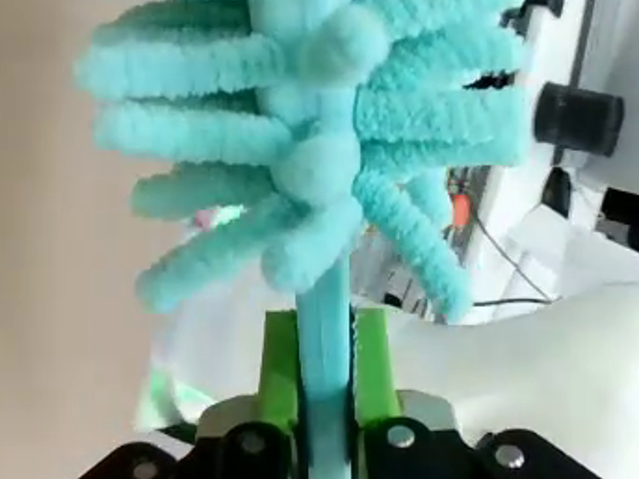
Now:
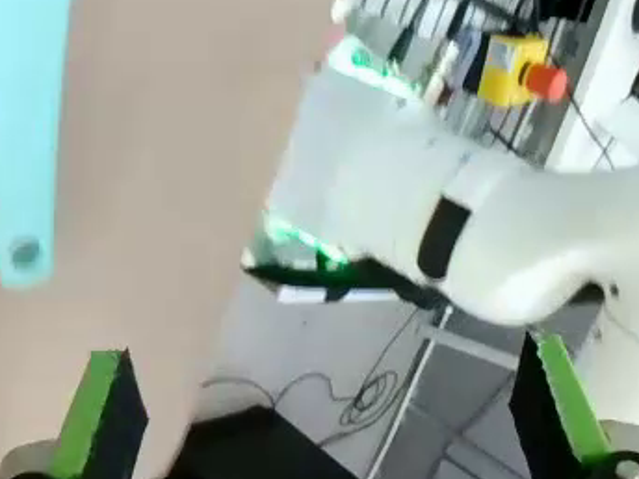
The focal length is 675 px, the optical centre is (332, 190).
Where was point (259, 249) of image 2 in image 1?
[166, 411]
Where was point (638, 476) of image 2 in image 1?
on the gripper
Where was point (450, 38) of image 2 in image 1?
hidden
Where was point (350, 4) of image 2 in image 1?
hidden
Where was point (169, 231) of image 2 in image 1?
[41, 433]
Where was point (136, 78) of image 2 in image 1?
out of view
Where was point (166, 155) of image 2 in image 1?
[24, 367]
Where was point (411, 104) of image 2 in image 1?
hidden
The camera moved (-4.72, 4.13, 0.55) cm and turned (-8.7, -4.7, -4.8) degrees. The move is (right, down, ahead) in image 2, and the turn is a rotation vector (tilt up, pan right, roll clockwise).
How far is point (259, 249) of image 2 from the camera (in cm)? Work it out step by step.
Match in image 1: (166, 411)
Lens distortion: too large to triangulate
Depth by eye: about 56.8 cm
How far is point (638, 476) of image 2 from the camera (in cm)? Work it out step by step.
Match in image 1: it moves with the camera, so can't triangulate
Depth by eye: about 9.0 cm
